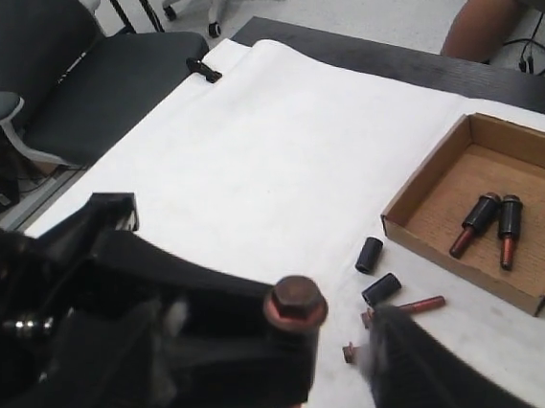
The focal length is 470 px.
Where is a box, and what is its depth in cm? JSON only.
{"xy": [487, 153], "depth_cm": 49.5}
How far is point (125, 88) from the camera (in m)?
1.306
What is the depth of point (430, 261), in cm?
44.5
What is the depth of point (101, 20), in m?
2.407
